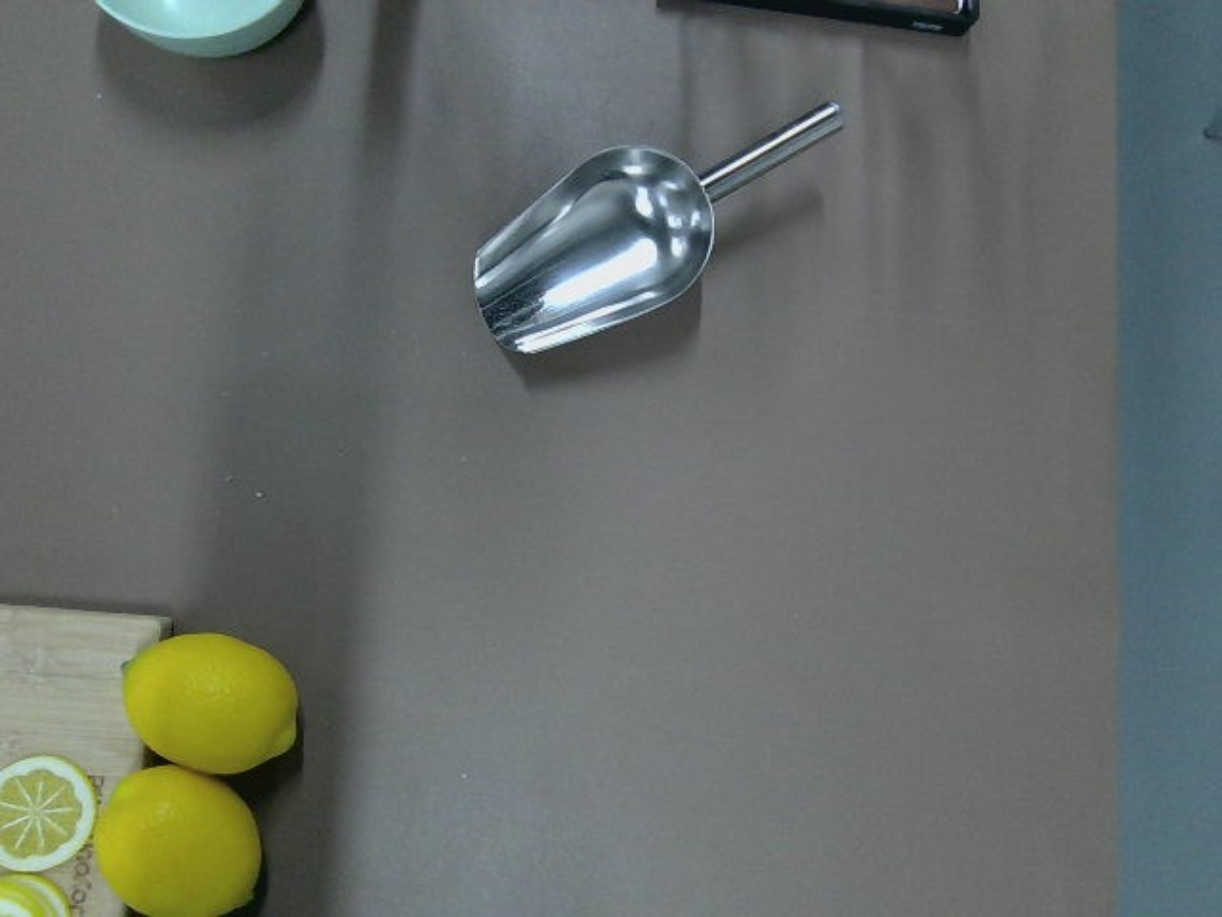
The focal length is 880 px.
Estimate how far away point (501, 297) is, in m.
0.523
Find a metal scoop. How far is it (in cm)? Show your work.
Pixel: (617, 239)
Endpoints: (632, 147), (692, 283)
Span in pixels = √((692 - 632)² + (283 - 147)²) = 149 px
Real span ≈ 8.7 cm
Depth = focal length × real span / span in pixels = 880 × 8.7 / 149 = 51.4 cm
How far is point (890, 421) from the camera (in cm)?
54.9
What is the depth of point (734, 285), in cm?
55.2
